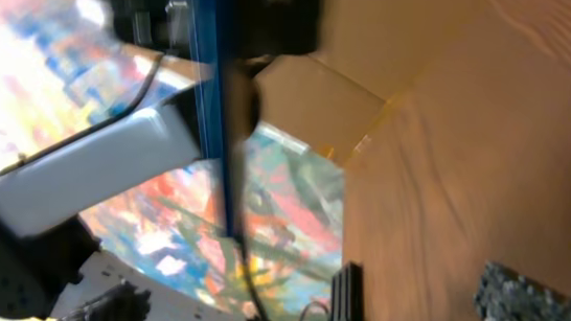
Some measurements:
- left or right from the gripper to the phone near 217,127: left
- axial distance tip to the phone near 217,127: 1.5 in
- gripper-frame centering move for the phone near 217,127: 1.1 in left, then 1.5 in up
